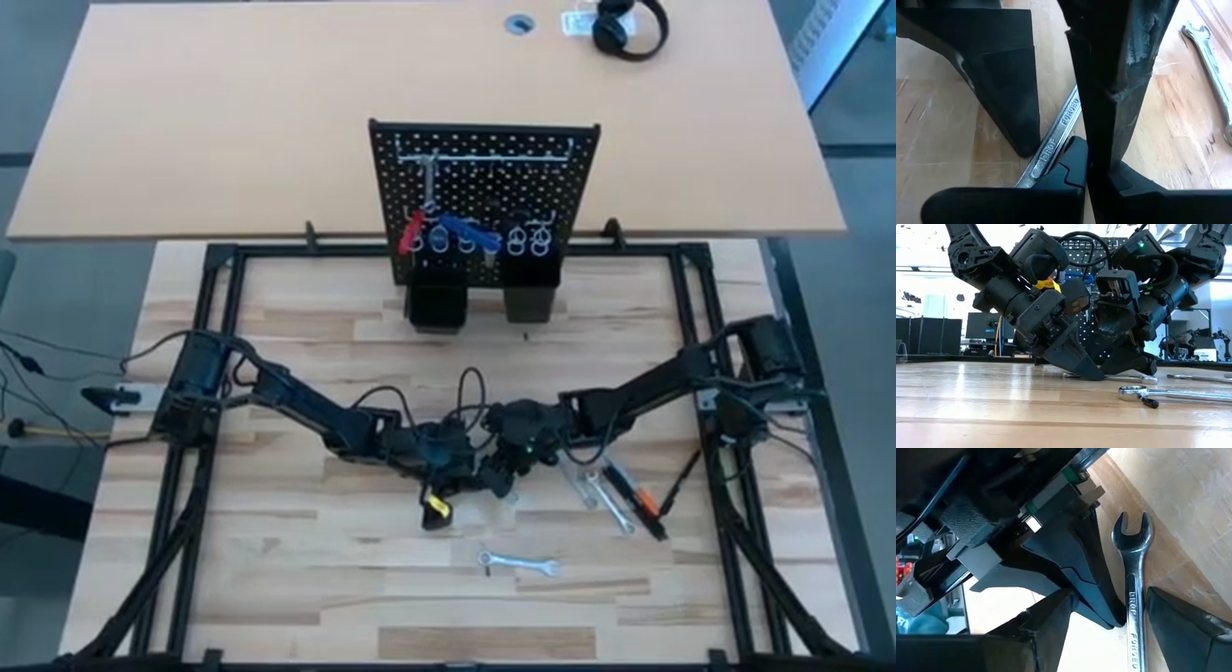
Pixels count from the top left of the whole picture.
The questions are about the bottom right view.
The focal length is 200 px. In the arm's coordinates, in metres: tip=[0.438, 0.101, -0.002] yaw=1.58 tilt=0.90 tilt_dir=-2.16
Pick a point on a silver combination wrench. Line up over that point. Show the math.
Silver combination wrench: at (1133, 591)
Going straight down, the gripper lands at: (1109, 594)
Gap right in the picture ~ 0.009 m
Gap up in the picture ~ 0.002 m
Picture right, in the arm's axes = (cos(yaw), sin(yaw)) = (cos(1.58), sin(1.58)) = (-0.009, 1.000)
Picture up, in the arm's axes = (-sin(yaw), cos(yaw)) = (-1.000, -0.009)
Move = gap right * picture right + gap up * picture up = 0.009 * (-0.009, 1.000) + 0.002 * (-1.000, -0.009) = (-0.002, 0.009) m
Target = tip + move = (0.438, 0.101) + (-0.002, 0.009) = (0.436, 0.110) m
Length of the move = sqrt((-0.002)**2 + 0.009**2) = 0.009 m
Already lined up (within 0.02 m)? 0.009 < 0.02, so yes
